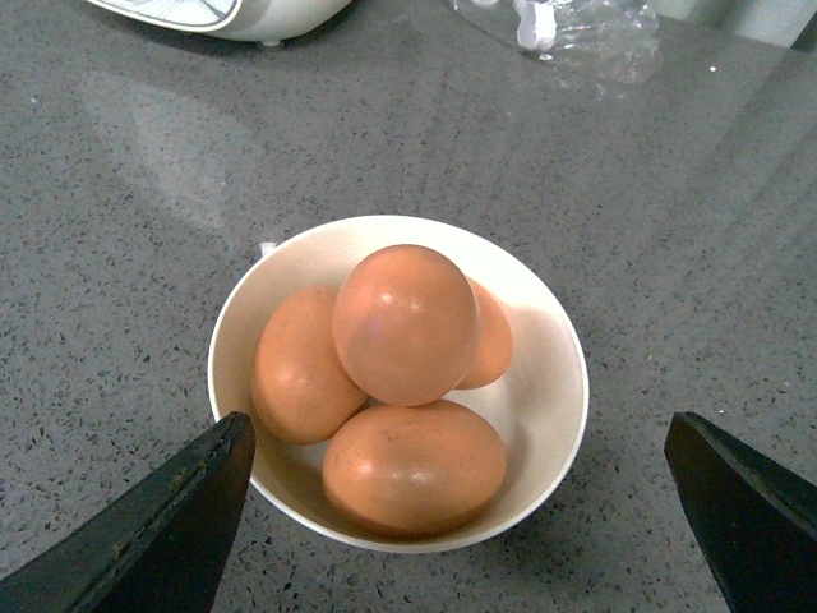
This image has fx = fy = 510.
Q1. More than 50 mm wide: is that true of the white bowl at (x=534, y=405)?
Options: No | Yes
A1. Yes

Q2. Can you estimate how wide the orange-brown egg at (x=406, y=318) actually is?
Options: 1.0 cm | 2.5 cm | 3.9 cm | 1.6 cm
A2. 3.9 cm

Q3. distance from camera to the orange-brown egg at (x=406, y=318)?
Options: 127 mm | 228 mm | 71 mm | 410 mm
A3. 127 mm

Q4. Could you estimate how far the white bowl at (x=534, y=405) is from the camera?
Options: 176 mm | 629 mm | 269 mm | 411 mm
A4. 176 mm

